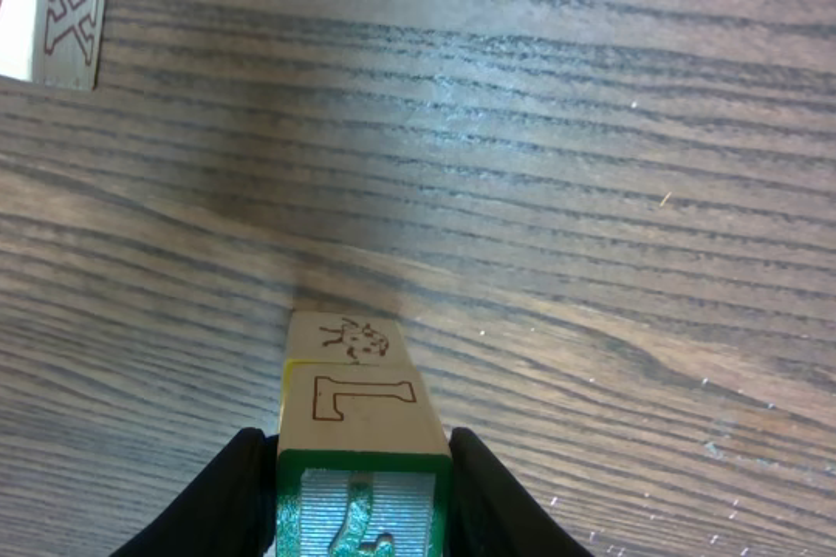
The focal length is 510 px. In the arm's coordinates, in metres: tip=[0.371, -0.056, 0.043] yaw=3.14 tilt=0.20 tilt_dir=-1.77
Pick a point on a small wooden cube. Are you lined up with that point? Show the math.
Small wooden cube: at (358, 410)
Spot straight below the gripper: (339, 457)
Error right in the picture: about 0.004 m
Error up in the picture: about 0.008 m
Picture right, in the arm's axes = (cos(yaw), sin(yaw)) = (cos(3.14), sin(3.14)) = (-1.000, 0.002)
Picture up, in the arm's axes = (-sin(yaw), cos(yaw)) = (-0.002, -1.000)
Move = error right * picture right + error up * picture up = 0.004 * (-1.000, 0.002) + 0.008 * (-0.002, -1.000) = (-0.004, -0.008) m
Target = tip + move = (0.371, -0.056) + (-0.004, -0.008) = (0.367, -0.064) m
Length of the move = sqrt((-0.004)^2 + (-0.008)^2) = 0.009 m
Lined up (within 0.02 m)? 0.009 < 0.02, so yes
